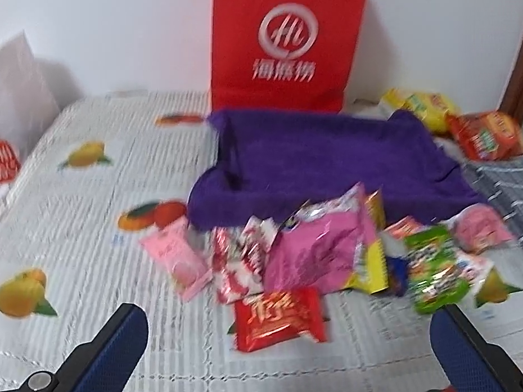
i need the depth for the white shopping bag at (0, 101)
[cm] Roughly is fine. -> 40cm
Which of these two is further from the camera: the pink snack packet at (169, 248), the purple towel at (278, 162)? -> the purple towel
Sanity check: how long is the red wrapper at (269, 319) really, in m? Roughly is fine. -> 0.07m
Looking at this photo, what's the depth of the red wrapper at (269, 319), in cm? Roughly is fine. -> 26cm
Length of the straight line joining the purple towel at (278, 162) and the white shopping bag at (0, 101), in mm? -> 477mm
